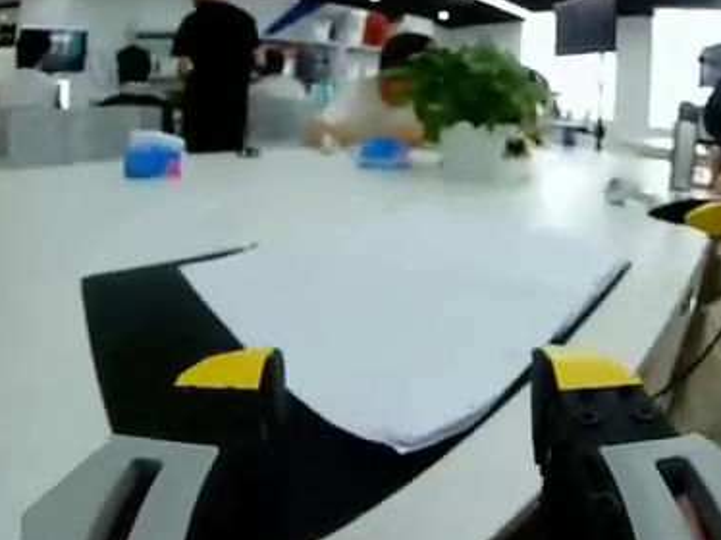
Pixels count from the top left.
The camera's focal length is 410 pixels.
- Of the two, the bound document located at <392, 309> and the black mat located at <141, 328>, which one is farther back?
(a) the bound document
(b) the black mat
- (a)
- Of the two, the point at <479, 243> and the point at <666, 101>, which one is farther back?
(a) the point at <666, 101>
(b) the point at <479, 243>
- (a)
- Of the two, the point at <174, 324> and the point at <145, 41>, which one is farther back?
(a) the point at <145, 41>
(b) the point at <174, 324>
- (a)
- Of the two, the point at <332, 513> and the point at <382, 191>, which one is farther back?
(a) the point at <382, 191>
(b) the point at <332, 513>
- (a)
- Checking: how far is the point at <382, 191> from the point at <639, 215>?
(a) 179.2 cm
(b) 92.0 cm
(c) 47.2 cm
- (c)
